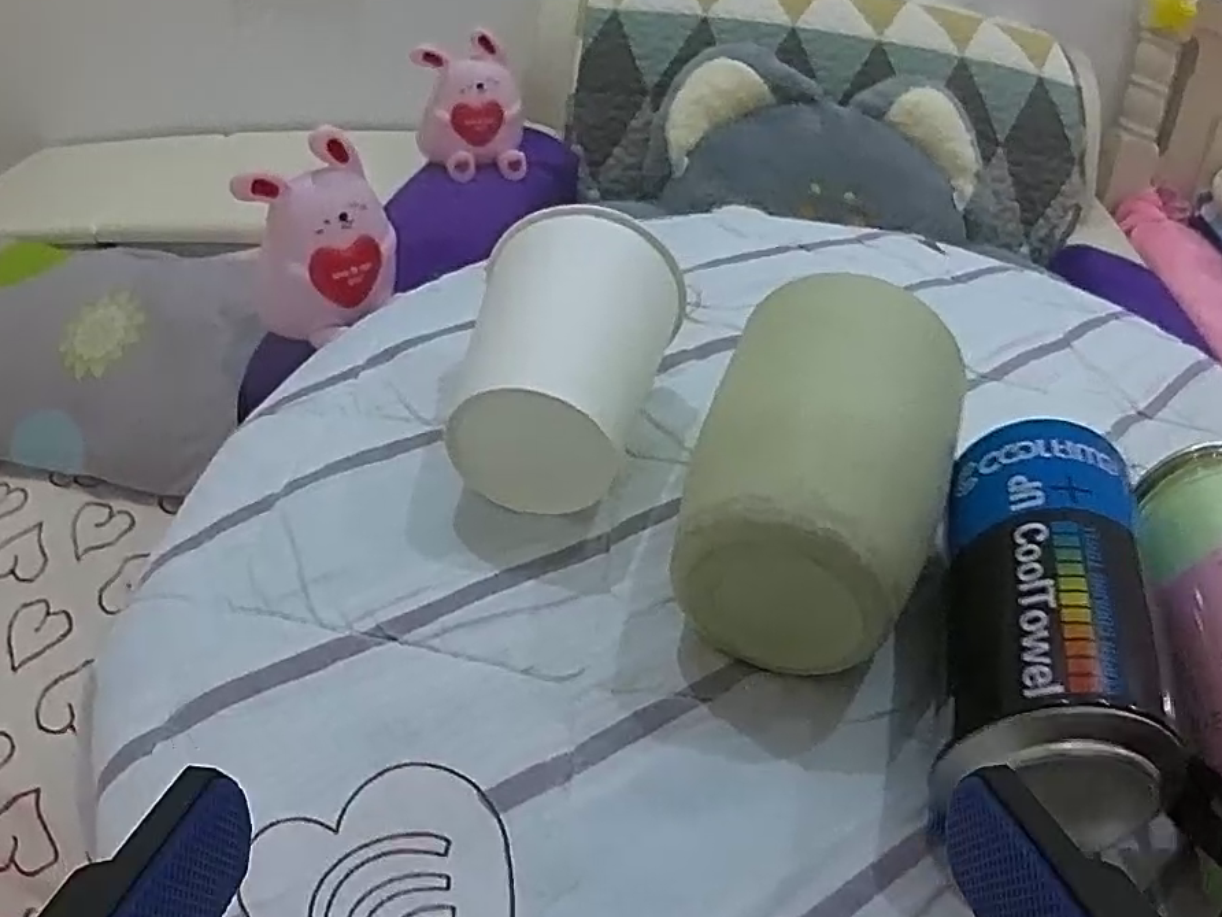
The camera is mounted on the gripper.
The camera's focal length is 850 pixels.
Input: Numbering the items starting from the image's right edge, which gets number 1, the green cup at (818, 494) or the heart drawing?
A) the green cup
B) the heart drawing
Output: A
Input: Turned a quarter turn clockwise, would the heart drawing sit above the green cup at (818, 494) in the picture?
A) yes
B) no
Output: A
